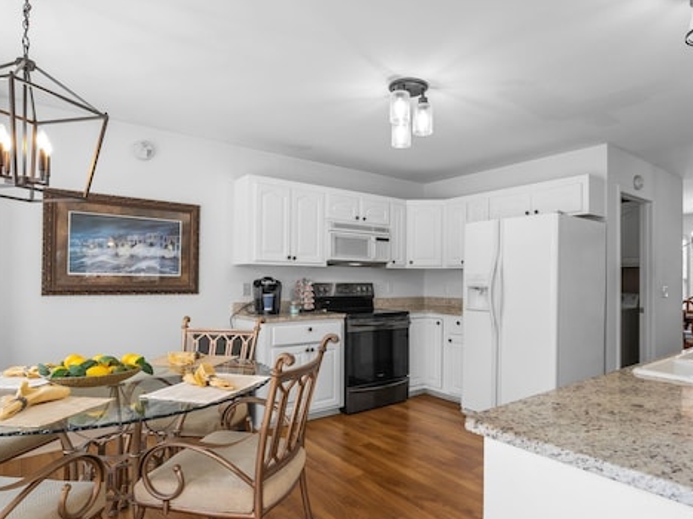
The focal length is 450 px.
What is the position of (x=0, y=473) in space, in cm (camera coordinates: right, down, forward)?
(-208, 130, 288)

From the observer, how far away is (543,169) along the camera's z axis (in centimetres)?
428

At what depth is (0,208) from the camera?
3.28 meters

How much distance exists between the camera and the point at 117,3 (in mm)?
2120

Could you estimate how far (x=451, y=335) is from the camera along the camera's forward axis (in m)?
4.45

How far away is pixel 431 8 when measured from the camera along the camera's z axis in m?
2.02

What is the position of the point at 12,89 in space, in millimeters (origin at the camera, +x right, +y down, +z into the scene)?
(-973, -495, 1437)

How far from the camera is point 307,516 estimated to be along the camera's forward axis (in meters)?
2.08

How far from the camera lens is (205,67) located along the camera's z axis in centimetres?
271

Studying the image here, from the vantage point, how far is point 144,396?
74.1 inches

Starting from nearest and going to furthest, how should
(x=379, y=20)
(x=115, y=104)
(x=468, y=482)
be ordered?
(x=379, y=20) → (x=468, y=482) → (x=115, y=104)

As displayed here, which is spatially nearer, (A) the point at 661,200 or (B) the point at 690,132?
(B) the point at 690,132

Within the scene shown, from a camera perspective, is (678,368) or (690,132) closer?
(678,368)

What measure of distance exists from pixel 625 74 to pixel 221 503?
117 inches

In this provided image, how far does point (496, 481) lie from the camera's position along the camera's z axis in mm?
1018

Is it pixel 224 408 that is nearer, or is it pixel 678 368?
pixel 678 368

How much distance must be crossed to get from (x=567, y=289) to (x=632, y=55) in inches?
66.4

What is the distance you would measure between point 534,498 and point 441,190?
15.5 feet

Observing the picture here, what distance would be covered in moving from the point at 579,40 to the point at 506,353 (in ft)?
7.62

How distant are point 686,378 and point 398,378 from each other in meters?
3.10

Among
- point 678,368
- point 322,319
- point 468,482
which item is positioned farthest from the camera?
point 322,319

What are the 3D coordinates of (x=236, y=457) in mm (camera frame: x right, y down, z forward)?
(-438, 804, 1845)

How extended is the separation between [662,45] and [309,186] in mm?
2815
